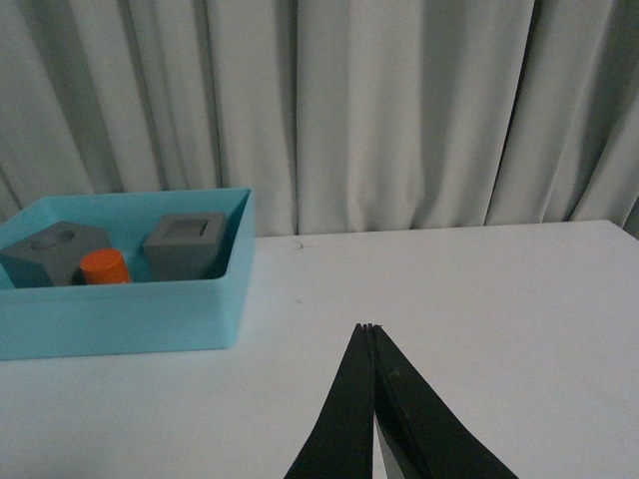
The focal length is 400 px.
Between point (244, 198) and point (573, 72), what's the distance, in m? 0.494 m
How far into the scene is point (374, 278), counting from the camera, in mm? 571 mm
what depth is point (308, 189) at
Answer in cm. 63.3 cm
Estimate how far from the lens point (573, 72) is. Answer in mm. 538 mm
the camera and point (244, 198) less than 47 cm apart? Nope
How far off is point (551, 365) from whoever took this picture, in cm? 43.1 cm
